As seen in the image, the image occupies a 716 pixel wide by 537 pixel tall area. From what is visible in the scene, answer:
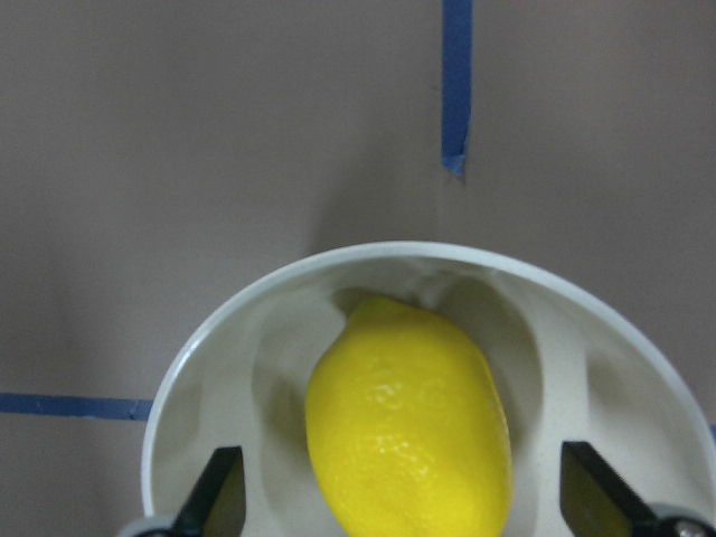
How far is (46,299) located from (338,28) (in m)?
0.167

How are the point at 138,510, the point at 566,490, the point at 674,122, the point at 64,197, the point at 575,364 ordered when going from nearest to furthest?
the point at 566,490
the point at 674,122
the point at 575,364
the point at 64,197
the point at 138,510

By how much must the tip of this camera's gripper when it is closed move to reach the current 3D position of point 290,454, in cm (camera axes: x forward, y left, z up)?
(3.1, 3.7, -1.1)

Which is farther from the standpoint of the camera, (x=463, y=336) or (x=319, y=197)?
(x=319, y=197)

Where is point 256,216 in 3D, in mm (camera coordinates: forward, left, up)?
(201, 40, 20)

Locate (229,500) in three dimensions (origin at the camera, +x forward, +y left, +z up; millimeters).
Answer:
(130, 33, -58)

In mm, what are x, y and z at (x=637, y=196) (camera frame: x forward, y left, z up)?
(176, -94, 24)

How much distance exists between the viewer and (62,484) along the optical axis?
247mm

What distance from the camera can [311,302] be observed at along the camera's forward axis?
0.594 ft

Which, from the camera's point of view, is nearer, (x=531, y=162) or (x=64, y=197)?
(x=531, y=162)

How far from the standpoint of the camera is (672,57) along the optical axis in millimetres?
165

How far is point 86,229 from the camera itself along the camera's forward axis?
0.706ft

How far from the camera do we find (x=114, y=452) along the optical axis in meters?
0.237

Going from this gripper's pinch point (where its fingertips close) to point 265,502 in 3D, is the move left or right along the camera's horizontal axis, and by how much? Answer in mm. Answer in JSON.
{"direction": "left", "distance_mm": 45}

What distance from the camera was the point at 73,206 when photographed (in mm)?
214

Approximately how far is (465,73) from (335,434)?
12.5 centimetres

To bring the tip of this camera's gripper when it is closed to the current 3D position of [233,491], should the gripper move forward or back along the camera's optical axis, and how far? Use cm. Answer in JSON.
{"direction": "back", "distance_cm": 2.6}

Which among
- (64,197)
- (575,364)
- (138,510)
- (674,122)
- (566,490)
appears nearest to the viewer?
(566,490)

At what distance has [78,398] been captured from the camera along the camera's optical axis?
0.767 ft

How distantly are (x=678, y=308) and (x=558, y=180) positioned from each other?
0.061m

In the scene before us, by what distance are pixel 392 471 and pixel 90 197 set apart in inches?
6.34

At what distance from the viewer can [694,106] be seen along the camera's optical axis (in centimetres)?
16.7

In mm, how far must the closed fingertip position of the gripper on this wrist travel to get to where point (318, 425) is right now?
27

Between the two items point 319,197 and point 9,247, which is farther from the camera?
point 9,247

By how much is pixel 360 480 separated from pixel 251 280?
0.093m

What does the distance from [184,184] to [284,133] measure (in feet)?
0.150

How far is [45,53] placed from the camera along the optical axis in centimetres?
20.1
